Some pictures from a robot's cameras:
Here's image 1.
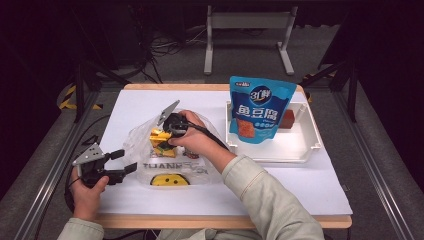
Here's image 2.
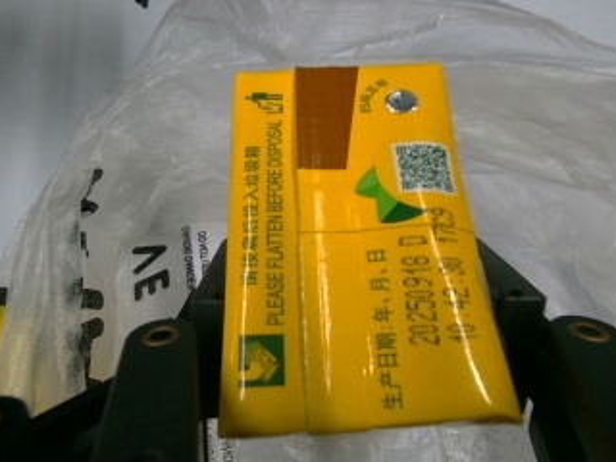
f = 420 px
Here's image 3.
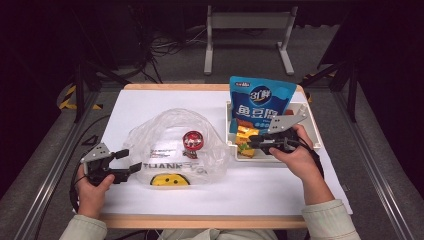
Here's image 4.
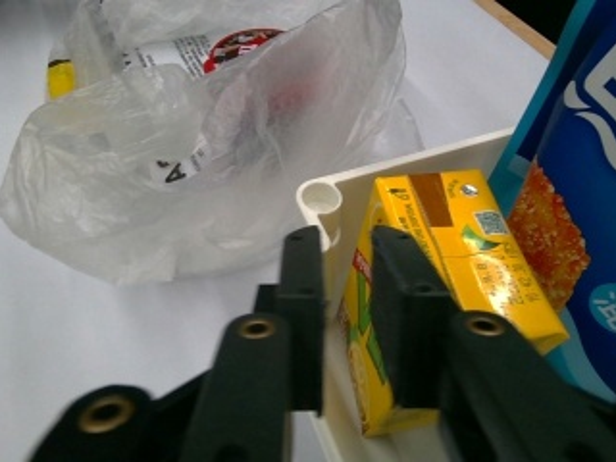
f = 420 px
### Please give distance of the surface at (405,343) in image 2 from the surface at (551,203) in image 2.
Approximately 113 mm.

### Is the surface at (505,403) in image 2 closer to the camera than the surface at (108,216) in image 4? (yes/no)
Yes.

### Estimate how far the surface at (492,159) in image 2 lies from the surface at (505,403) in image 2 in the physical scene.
Approximately 94 mm.

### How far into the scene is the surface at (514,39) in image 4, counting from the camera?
Approximately 417 mm.

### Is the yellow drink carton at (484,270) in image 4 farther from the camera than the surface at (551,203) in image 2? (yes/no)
No.

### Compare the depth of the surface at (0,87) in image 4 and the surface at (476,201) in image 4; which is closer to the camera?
The surface at (476,201) in image 4.

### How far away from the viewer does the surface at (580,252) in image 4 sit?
Approximately 137 mm.

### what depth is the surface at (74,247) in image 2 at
Approximately 125 mm.

